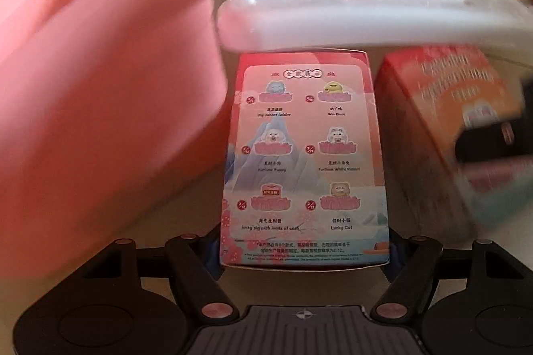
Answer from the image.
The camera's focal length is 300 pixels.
If the robot picked up the pink character box at (305, 156), it would carry it to the pink bin at (95, 72) by moving it to the left in the frame.
Looking at the image, the pink bin at (95, 72) is positioned relative to the pink character box at (305, 156) in this vertical direction: up.
Compared with the pink character box at (305, 156), the pink bin at (95, 72) is, in distance from the camera, closer.
